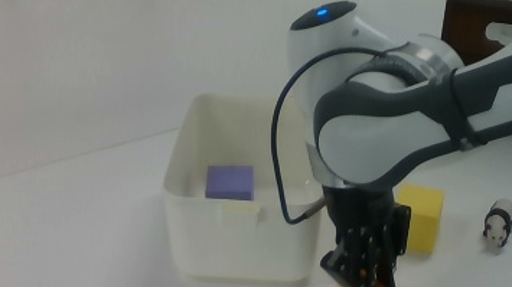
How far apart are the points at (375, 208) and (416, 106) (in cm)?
23.6
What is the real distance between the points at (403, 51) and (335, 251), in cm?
25.3
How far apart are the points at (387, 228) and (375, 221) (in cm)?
4.6
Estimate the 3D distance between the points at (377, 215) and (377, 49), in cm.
19.3
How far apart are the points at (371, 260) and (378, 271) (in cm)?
6.1
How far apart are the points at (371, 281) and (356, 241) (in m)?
0.061
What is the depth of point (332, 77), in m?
0.832
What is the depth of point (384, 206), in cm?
92.6
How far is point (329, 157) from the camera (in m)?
0.753
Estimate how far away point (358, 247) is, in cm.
94.8
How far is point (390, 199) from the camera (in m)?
0.933
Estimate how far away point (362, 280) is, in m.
0.974
